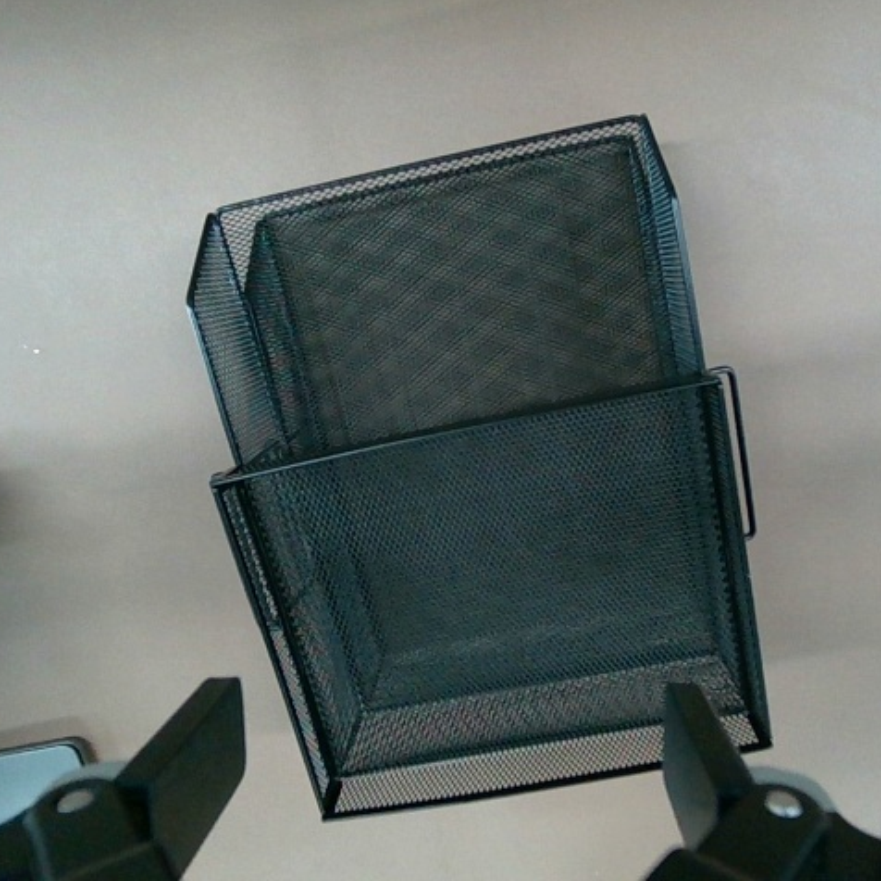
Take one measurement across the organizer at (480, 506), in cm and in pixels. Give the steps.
True size: about 25.2 cm
Edge pixels: (227, 534), (728, 424)
Size in pixels = sqrt((728 - 227)^2 + (534 - 424)^2) = 513 px
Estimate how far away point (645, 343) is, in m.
0.474
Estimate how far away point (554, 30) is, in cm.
43.5
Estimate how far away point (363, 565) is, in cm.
50.9
